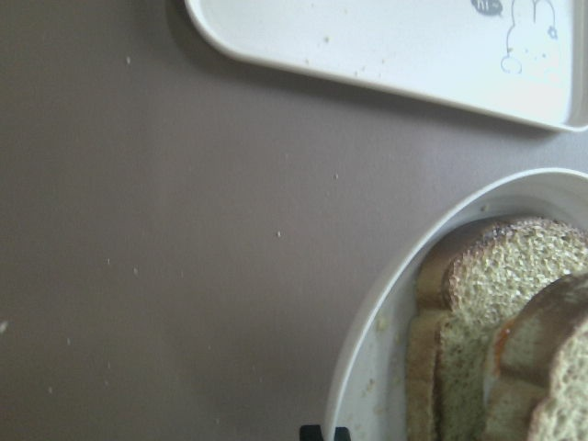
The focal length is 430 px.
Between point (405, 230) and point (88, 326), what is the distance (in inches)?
7.94

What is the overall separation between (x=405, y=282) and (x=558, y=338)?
0.056 m

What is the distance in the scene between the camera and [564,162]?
35.6 centimetres

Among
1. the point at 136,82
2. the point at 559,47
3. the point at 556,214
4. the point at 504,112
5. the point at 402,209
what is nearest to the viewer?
the point at 556,214

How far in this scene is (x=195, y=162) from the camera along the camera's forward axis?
23.8 centimetres

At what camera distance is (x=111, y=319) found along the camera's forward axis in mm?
221

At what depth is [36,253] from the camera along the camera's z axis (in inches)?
8.20

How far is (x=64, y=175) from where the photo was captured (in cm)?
21.3

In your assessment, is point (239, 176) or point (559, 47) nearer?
point (239, 176)

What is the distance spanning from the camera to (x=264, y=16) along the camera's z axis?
0.258 metres

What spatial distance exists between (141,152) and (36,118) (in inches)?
1.99

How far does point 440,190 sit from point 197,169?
171mm

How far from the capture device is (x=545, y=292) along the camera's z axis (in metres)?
0.153

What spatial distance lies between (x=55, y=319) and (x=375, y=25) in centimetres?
26.4

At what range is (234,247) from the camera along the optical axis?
246 millimetres

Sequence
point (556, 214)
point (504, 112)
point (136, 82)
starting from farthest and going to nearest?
point (504, 112), point (136, 82), point (556, 214)

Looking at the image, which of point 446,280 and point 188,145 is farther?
point 188,145

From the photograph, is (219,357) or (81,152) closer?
(81,152)

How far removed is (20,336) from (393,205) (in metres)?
0.227

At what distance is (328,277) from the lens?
26.9 cm

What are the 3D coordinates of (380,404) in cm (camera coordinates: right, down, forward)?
(3.4, 7.2, 16.9)

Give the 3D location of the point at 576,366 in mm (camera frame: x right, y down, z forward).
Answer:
(89, 45, 135)

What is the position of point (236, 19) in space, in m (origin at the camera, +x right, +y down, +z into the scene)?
(-0.034, -0.119, 0.251)
